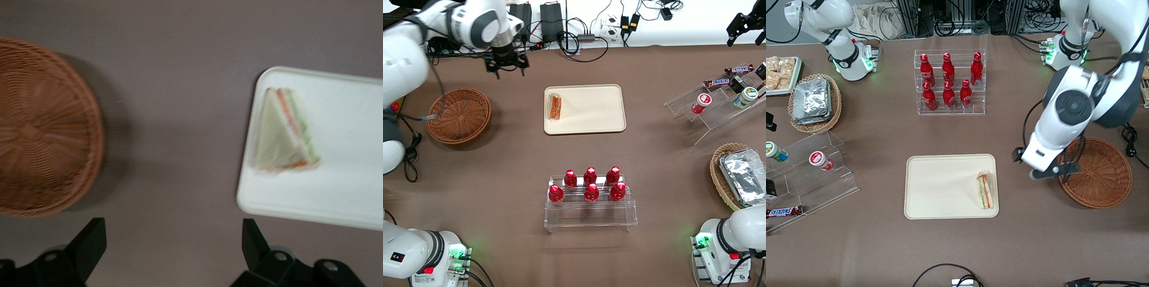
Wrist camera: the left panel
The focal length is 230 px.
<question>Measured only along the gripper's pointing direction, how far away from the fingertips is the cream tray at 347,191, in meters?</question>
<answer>0.252 m</answer>
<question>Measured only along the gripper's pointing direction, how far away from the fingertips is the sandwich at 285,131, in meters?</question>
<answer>0.250 m</answer>
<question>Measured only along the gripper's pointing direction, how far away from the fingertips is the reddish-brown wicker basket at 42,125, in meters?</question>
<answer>0.259 m</answer>
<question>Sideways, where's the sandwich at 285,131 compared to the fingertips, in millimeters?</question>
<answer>right by 174 mm</answer>
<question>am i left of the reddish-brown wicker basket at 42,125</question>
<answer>no</answer>
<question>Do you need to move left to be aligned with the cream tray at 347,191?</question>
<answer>no</answer>
